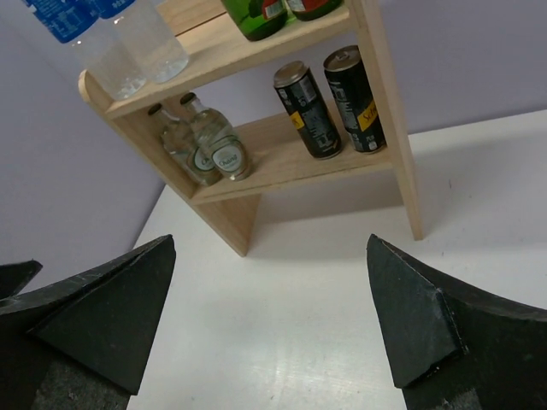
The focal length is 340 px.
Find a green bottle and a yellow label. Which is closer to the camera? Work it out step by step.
Green bottle: pixel (257, 17), depth ≈ 37.6 cm
Yellow label: pixel (367, 117), depth ≈ 45.6 cm
Compare the depths: 37.6 < 45.6
Closer to the camera: green bottle
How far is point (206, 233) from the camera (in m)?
0.891
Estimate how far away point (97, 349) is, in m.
0.089
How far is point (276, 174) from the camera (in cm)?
57.6
